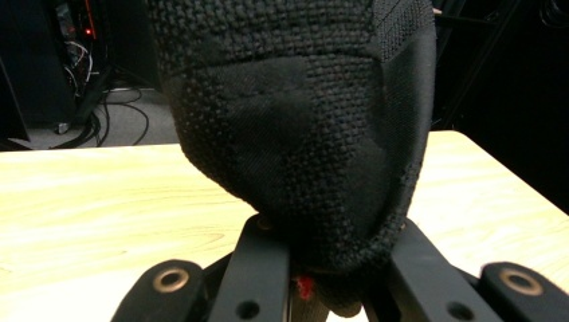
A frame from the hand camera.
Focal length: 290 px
**Question:** How far into the scene is the fabric near 295,121, counting from the camera?
**Answer:** 6.0 cm

**Question:** How far into the scene is the spot at pixel 326,234, counting from the camera?
**Answer:** 6.6 cm

**Question:** How far into the scene is the spot at pixel 365,224, counting from the camera?
**Answer:** 6.7 cm

**Question:** How far into the scene is the spot at pixel 372,263, counting from the camera?
**Answer:** 6.6 cm

**Question:** How far into the scene is the spot at pixel 356,285, counting from the camera?
**Answer:** 6.8 cm

**Question:** How far into the scene is the spot at pixel 242,164, counting from the camera?
**Answer:** 6.3 cm

**Question:** Please estimate how far the spot at pixel 266,69 lies from the fabric near 295,121.
**Answer:** 1.2 cm

**Question:** How far back from the lens is the spot at pixel 360,141?
**Answer:** 6.3 cm

